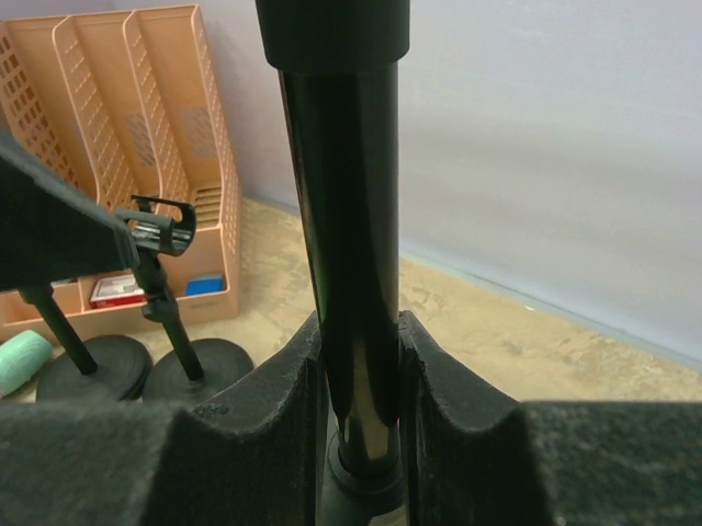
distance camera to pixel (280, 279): 24 inches.
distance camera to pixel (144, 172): 29 inches.
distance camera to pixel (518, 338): 20 inches.
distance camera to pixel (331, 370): 5 inches.
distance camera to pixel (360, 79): 3 inches.
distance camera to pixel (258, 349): 21 inches.
